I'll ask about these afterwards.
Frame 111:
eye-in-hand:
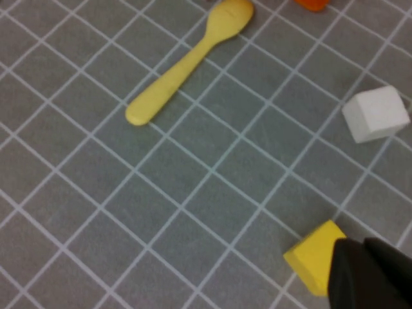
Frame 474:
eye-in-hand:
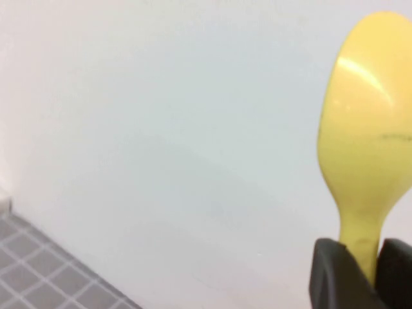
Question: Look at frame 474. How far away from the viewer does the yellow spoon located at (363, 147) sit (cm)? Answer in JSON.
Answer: {"answer_cm": 11.3}

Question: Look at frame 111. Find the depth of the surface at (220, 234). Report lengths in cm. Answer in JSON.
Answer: {"answer_cm": 29.9}

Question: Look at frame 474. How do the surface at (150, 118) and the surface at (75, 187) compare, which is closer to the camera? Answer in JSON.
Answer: {"answer": "surface at (150, 118)"}

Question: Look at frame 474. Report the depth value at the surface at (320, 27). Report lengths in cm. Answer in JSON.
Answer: {"answer_cm": 32.1}

